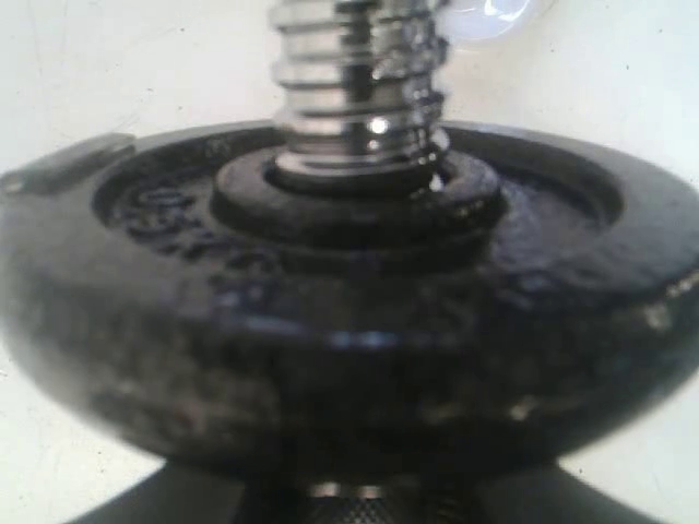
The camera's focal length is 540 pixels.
1. What is the depth value of the spot at (227, 60), in mm? A rough figure will do. Spell it out.
One hundred eighty-four millimetres.
2. The spot at (51, 507) and the spot at (628, 143): which one is nearer to the camera?
The spot at (51, 507).
3. What depth would a depth sensor at the camera report for the spot at (62, 26), in mm? A rough figure will do. Spell it out.
One hundred seventy-four millimetres.
4. In this photo, does the spot at (200, 104) lie less than 100 millimetres from the point the shot was taken from?
No.
5. Can you tell how far the spot at (648, 450) is from the camera, in mm? A rough figure will do. Spell it out.
Two hundred one millimetres.
6. Let me know the depth of the spot at (650, 435). (in mm) A rough figure will do. Spell it out.
Two hundred two millimetres.
7. If I drew a straight line from the spot at (227, 60) to the spot at (62, 26), how long would it be, in mm? A rough figure will do. Spell it out.
Fifty-two millimetres.
